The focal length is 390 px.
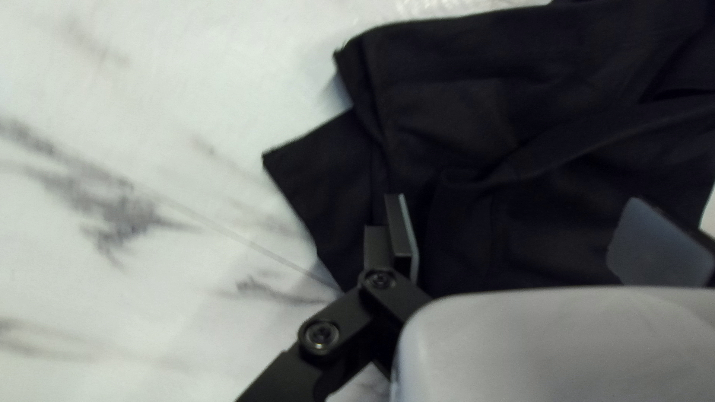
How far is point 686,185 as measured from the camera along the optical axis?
23.0 centimetres

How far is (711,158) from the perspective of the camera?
22.1 cm

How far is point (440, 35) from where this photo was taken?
199 millimetres

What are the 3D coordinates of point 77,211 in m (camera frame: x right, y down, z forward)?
(-0.150, 0.004, 0.218)

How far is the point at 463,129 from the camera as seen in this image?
216 mm

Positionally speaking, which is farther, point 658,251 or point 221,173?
point 221,173

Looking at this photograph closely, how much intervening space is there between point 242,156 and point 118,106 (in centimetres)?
6.5

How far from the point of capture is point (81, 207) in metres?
0.22

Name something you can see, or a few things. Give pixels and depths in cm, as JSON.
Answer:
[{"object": "t-shirt", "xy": [462, 112], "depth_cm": 21.4}]

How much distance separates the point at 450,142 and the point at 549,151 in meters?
0.05

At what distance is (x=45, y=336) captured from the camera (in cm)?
25.1

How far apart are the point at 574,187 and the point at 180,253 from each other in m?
0.24

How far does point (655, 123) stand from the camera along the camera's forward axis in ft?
0.67

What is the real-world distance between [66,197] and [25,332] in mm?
104

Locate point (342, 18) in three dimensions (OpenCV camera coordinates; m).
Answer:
(-0.002, -0.094, 0.199)

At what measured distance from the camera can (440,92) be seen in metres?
0.21

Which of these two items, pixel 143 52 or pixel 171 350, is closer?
pixel 143 52
